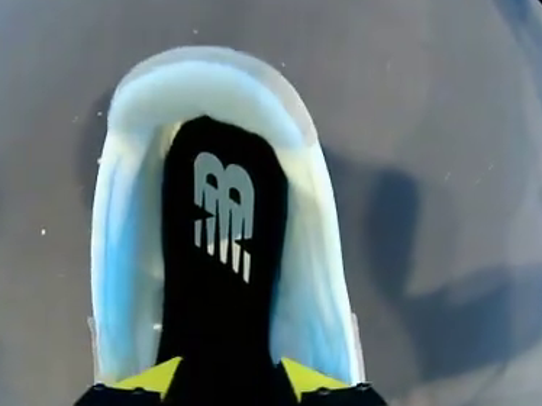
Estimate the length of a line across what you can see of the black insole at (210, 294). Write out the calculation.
True size ≈ 5.3 cm
Endpoints: (164, 293), (273, 296)
Size in pixels = √((273 − 164)² + (296 − 293)²) = 109 px
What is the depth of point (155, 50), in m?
0.160
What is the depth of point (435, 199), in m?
0.177
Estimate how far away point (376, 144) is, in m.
0.171
